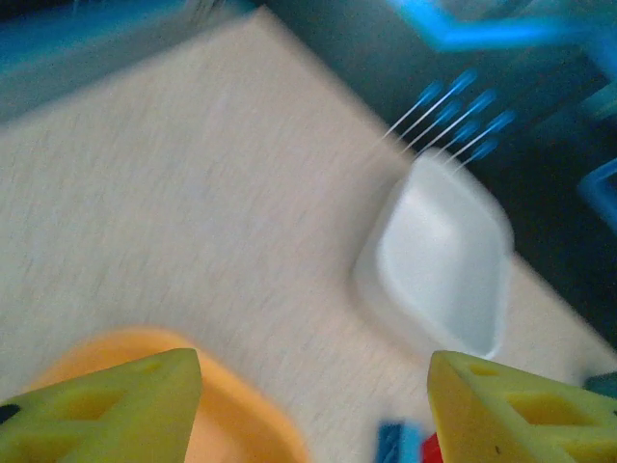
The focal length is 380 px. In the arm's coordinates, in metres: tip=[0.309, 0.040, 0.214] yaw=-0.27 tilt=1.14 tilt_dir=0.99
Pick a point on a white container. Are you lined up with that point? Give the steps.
White container: at (443, 260)
Where the gripper would land if it went straight down: (138, 428)
Offset right in the picture ~ 0.321 m
Offset up in the picture ~ 0.208 m
Picture right, in the arm's axes = (cos(yaw), sin(yaw)) = (cos(-0.27), sin(-0.27)) = (0.964, -0.267)
Picture up, in the arm's axes = (-sin(yaw), cos(yaw)) = (0.267, 0.964)
Move = offset right * picture right + offset up * picture up = 0.321 * (0.964, -0.267) + 0.208 * (0.267, 0.964) = (0.365, 0.115) m
New position = tip + move = (0.309, 0.040) + (0.365, 0.115) = (0.674, 0.155) m
Length of the move = sqrt(0.365**2 + 0.115**2) = 0.383 m
Lined up (within 0.02 m)? 0.383 >= 0.02, so no
